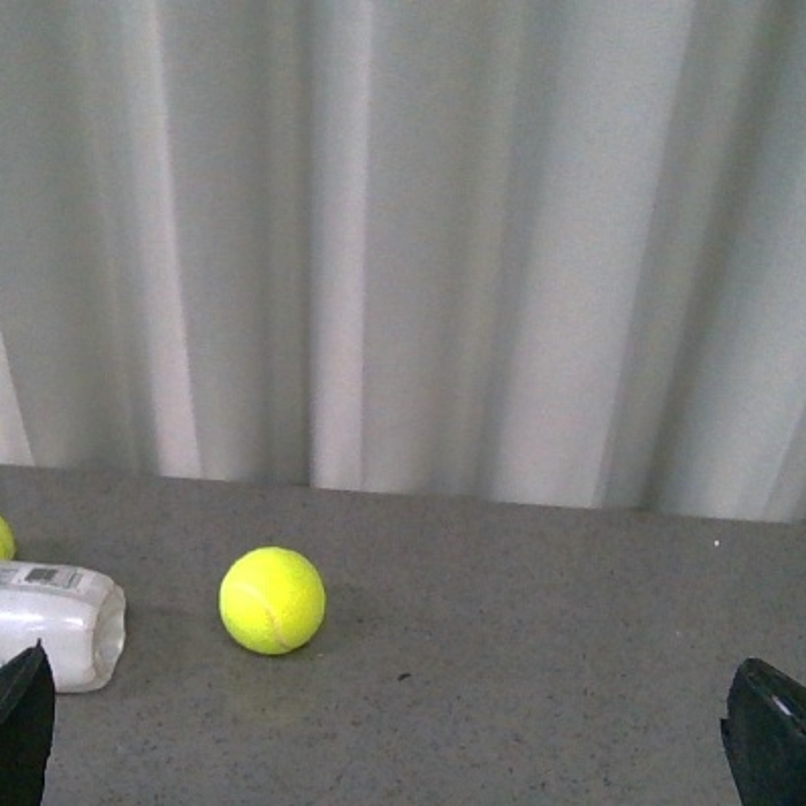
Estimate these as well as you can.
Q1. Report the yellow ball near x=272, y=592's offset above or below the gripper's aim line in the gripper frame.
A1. 234 millimeters down

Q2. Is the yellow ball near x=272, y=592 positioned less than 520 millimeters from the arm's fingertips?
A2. yes

